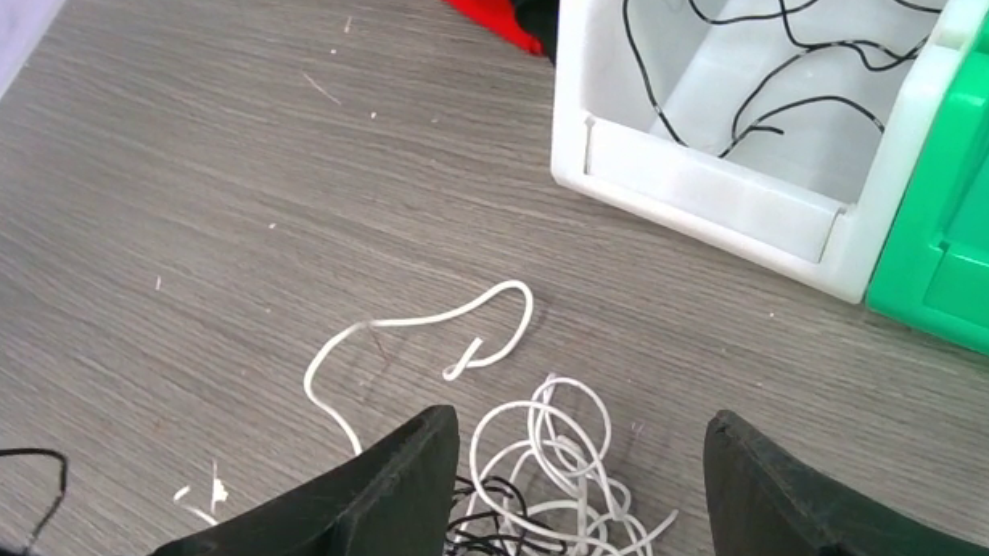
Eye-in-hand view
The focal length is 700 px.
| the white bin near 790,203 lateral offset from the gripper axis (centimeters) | 6 right |
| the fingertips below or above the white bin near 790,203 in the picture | below |
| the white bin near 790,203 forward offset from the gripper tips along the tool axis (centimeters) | 9 |
